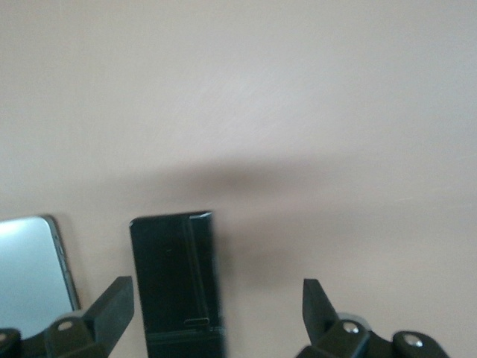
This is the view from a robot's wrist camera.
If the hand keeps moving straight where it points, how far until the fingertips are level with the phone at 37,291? 85 mm
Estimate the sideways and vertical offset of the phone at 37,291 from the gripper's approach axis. left: 168 mm and down: 49 mm
